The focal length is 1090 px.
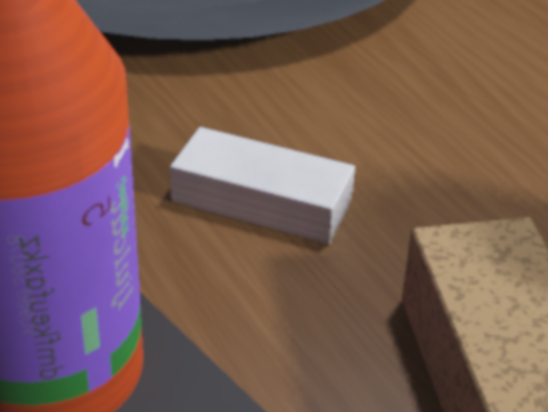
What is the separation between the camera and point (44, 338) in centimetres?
29.6

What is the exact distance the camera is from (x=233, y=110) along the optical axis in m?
0.45

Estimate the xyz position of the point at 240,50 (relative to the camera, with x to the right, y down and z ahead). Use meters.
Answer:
(-0.015, -0.070, 0.489)

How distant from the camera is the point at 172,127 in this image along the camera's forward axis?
442 millimetres

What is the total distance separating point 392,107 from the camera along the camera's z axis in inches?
18.05

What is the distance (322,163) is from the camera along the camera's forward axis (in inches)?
15.71

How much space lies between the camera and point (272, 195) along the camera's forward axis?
1.267 feet

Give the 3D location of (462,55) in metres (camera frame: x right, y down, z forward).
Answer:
(0.086, -0.069, 0.492)

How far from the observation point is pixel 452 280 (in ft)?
1.08

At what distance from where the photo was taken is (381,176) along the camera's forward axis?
1.385 ft

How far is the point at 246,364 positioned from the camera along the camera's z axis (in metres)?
0.35
